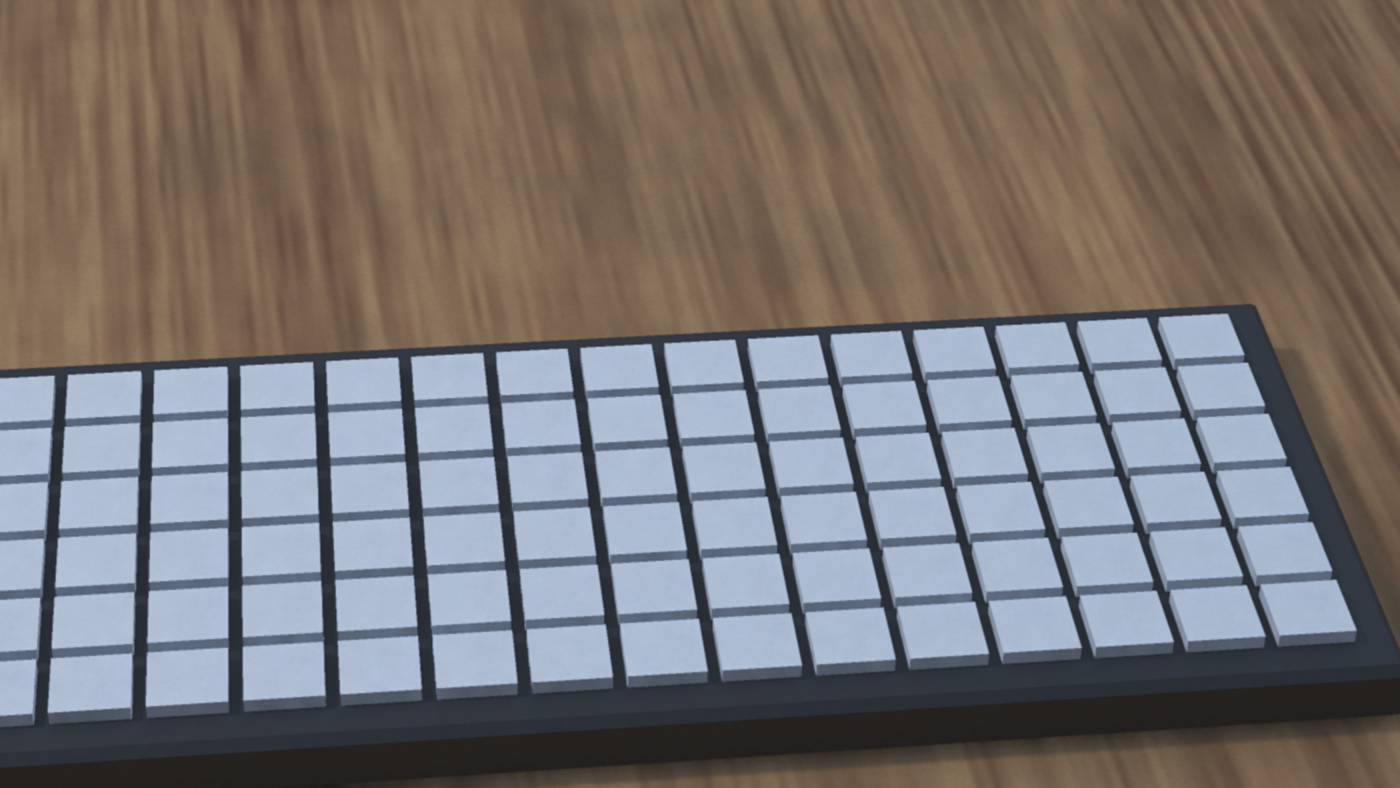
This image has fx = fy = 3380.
Camera-to-spot at pixel column 1184, row 665 range?

approximately 68.3 cm

Distance between the spot at pixel column 694, row 718 and the spot at pixel column 827, row 465 please

approximately 8.1 cm

Distance of the spot at pixel column 827, row 465 from the lens?

approximately 72.8 cm

